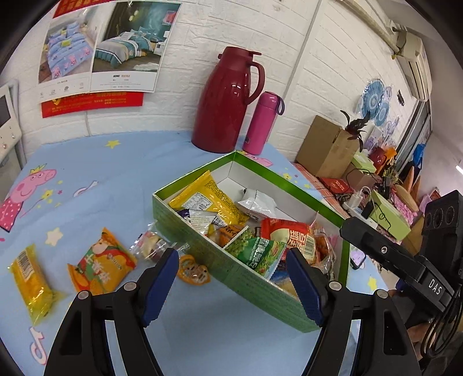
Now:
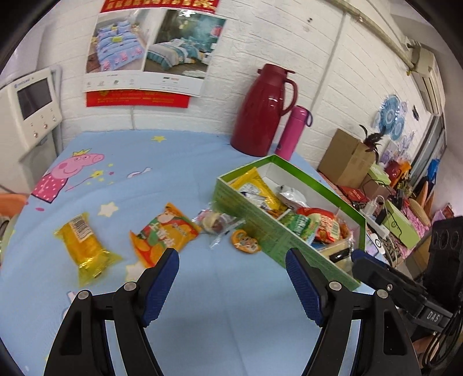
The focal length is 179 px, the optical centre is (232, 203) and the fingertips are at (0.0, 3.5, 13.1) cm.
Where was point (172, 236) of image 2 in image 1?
[106, 270]
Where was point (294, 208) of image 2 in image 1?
[258, 219]
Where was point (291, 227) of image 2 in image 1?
[244, 255]
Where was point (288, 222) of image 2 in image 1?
[241, 249]
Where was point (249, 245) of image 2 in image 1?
[197, 275]
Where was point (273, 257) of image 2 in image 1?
[229, 285]
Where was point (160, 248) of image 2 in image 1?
[97, 283]
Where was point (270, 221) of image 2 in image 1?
[215, 249]
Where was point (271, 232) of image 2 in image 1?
[219, 261]
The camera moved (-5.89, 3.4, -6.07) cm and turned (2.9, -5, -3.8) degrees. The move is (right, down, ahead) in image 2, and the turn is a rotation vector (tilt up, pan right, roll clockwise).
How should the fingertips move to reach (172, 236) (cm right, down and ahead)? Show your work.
Match in image 1: (106, 270)
Lens distortion: too large to triangulate
Estimated depth ≈ 23.7 cm
Right of the camera ≈ -8.4 cm
Down from the camera ≈ 4.7 cm
From the fingertips = (right, down, depth) − fingertips = (-8.4, 4.7, 23.7) − (0.0, 3.5, 13.1) = (-8.4, 1.2, 10.6) cm
Between the fingers? no
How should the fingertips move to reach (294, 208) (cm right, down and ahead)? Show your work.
Match in image 1: (258, 219)
Lens distortion: small
Without the rotation = (258, 219) rotated by (-2.9, 5, 3.8) degrees = (273, 231)
Disparity in y = 231 − 208 = 23 px
Pixels from centre = 231 − 203 = 28 px
Depth = (focal length × move down − pixels from centre × move ahead) / disparity = (179 × 3.4 − 28 × (-6.07)) / 23 = (608.6 − (-169.96)) / 23 = 778.56 / 23 = 33.9 cm
Right of the camera ≈ 12.4 cm
Down from the camera ≈ 1.0 cm
From the fingertips = (right, down, depth) − fingertips = (12.4, 1.0, 33.9) − (0.0, 3.5, 13.1) = (12.4, -2.5, 20.8) cm
Between the fingers? no
